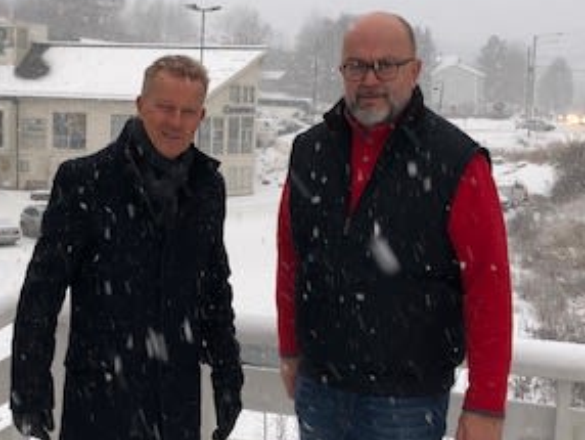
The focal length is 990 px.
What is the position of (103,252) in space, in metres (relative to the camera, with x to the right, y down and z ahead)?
(-0.56, 0.10, 2.86)

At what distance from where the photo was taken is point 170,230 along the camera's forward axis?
9.54 feet

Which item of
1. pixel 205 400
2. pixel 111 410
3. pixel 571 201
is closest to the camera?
pixel 111 410

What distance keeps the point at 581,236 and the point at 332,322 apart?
2875cm

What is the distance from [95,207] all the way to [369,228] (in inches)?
31.9

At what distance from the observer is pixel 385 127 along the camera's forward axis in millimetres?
3023

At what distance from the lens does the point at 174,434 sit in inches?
117

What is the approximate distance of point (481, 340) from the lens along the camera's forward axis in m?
2.89

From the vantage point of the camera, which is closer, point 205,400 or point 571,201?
point 205,400

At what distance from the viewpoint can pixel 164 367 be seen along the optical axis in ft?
9.57

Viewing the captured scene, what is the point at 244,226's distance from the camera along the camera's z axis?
1299 inches

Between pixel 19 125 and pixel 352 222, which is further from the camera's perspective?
pixel 19 125

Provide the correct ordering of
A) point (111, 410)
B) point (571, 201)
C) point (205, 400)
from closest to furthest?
point (111, 410)
point (205, 400)
point (571, 201)

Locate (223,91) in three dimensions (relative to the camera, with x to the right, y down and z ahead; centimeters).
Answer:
(-270, -505, 3859)

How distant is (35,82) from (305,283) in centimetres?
4017

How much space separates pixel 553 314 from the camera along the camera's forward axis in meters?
21.4

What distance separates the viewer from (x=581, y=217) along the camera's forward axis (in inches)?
1322

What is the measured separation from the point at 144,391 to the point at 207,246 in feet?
1.60

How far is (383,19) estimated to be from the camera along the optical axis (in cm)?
297

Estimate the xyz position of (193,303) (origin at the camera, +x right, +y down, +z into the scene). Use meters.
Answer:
(-0.31, 0.26, 3.01)

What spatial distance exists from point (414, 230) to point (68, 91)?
39188mm

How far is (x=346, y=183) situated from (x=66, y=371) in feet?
3.36

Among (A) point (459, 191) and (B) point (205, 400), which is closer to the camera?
(A) point (459, 191)
